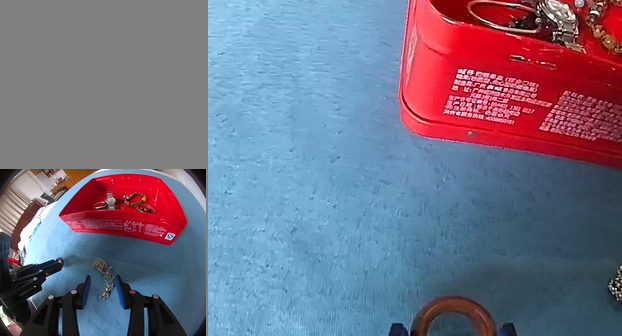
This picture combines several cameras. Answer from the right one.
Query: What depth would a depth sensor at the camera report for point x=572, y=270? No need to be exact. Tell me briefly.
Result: About 16 cm from the camera.
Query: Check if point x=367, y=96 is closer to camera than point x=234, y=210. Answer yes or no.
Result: No.
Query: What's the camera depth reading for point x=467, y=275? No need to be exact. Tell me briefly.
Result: The depth is 15 cm.
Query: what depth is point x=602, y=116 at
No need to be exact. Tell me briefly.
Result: The depth is 16 cm.
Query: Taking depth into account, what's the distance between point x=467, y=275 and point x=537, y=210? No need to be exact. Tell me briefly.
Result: Straight line: 5 cm.
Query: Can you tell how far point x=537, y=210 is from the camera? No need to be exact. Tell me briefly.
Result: 17 cm.
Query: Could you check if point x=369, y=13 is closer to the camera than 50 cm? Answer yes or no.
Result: Yes.
